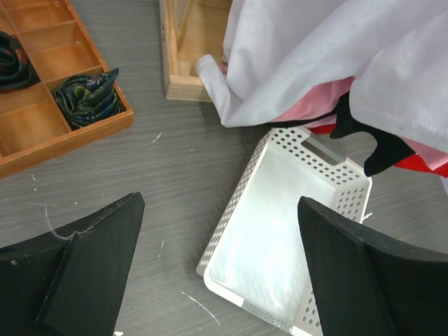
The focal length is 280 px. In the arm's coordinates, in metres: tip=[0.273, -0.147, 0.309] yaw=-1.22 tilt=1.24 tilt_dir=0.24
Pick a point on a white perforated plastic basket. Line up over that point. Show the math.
White perforated plastic basket: pixel (253, 264)
Where the gripper would land: (157, 241)
Error right in the picture ≈ 0.158 m
Error up in the picture ≈ -0.031 m
Picture right, in the arm's axes = (cos(yaw), sin(yaw)) = (cos(-1.22), sin(-1.22)) = (0.344, -0.939)
Picture up, in the arm's axes = (-sin(yaw), cos(yaw)) = (0.939, 0.344)
Move = error right * picture right + error up * picture up = 0.158 * (0.344, -0.939) + (-0.031) * (0.939, 0.344) = (0.025, -0.159) m
Target = tip + move = (0.273, -0.147) + (0.025, -0.159) = (0.298, -0.306) m
Length of the move = sqrt(0.025^2 + (-0.159)^2) = 0.161 m
Lined up to begin with (within 0.02 m)? 0.161 >= 0.02, so no
